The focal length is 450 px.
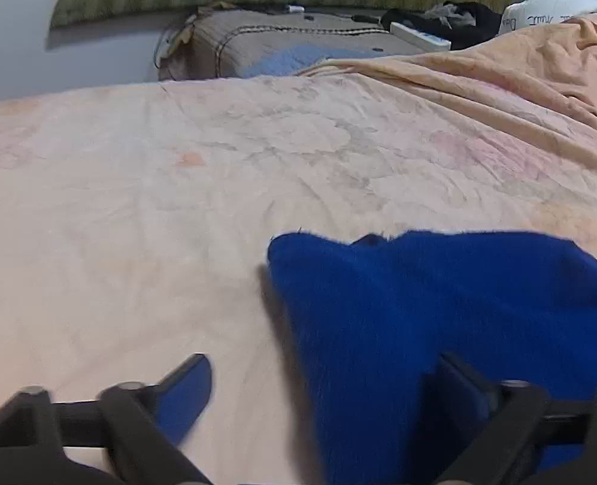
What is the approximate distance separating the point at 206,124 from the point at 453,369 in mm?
337

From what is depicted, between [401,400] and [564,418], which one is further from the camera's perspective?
[401,400]

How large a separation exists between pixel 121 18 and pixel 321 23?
0.54m

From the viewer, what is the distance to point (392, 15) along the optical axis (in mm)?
1007

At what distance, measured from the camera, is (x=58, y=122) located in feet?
1.29

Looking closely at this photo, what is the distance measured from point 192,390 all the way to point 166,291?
0.11 metres

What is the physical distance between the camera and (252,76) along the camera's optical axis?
0.72 m

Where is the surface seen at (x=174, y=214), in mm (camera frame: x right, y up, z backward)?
(-79, 18, -281)

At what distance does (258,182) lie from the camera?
31.7 cm

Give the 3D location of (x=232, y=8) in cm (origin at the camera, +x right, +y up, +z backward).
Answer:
(-18.4, 62.9, -109.0)

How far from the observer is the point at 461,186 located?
1.091 feet

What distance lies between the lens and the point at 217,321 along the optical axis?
21.5 centimetres

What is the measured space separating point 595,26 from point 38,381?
2.612ft

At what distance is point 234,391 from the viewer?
0.607 feet

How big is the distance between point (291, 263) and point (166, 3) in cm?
112.4

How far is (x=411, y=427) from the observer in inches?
5.16

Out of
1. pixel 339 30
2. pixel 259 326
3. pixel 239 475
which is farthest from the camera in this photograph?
pixel 339 30

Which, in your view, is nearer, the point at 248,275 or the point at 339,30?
the point at 248,275

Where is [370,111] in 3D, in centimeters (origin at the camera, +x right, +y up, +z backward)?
(7.4, 13.6, -44.8)

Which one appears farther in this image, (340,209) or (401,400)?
(340,209)

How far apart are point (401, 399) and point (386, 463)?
2.2cm

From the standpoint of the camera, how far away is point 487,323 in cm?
16.3

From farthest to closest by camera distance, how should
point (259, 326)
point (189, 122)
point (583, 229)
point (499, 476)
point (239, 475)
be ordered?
1. point (189, 122)
2. point (583, 229)
3. point (259, 326)
4. point (239, 475)
5. point (499, 476)
